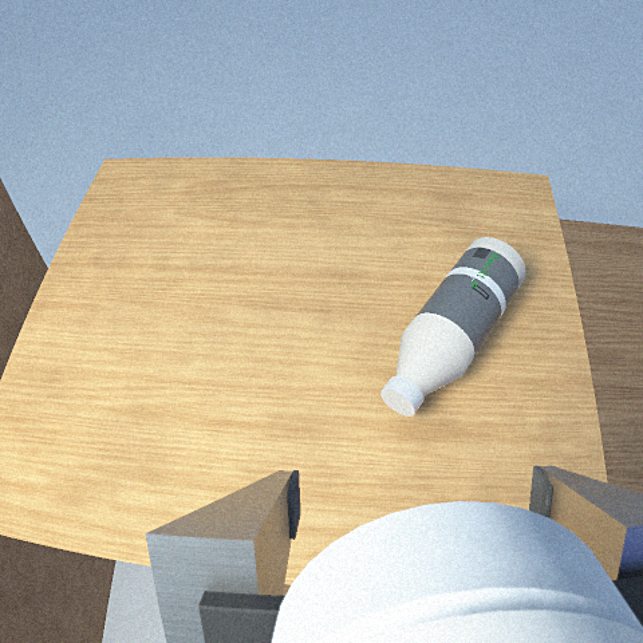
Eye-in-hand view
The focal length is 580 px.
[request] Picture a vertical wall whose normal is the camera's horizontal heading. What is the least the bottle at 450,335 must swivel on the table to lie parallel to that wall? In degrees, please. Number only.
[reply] 54
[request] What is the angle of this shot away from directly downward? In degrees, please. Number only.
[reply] 36
